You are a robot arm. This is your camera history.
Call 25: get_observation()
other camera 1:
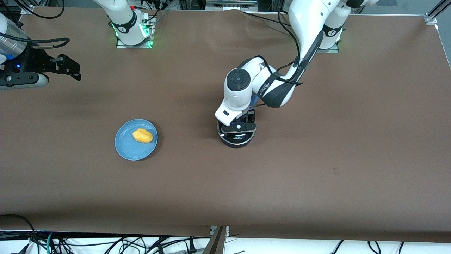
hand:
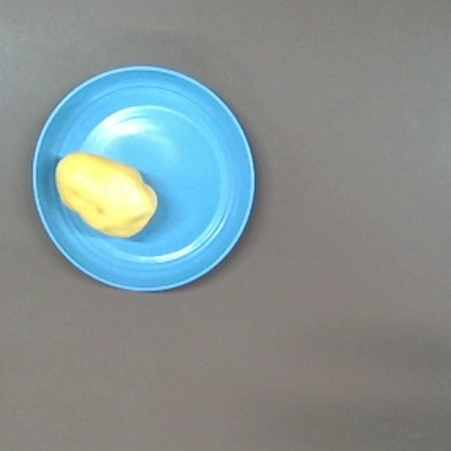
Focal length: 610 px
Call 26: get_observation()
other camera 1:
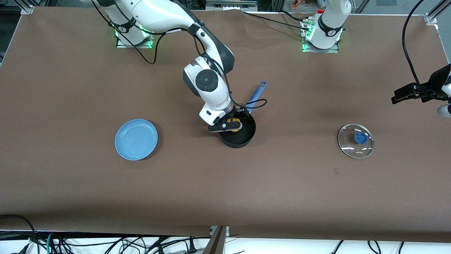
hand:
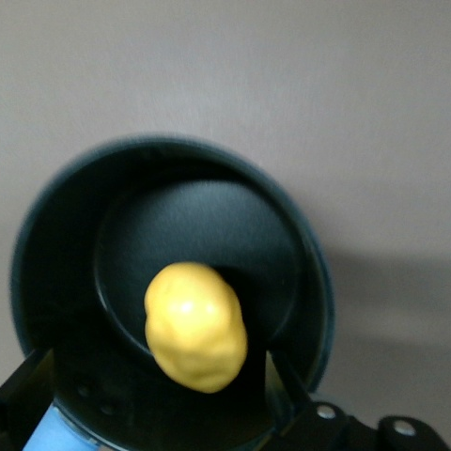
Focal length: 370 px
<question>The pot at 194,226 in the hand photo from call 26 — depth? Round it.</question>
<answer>25 cm</answer>
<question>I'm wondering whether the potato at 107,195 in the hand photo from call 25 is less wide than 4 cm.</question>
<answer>no</answer>
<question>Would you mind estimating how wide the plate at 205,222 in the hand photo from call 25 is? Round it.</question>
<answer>20 cm</answer>
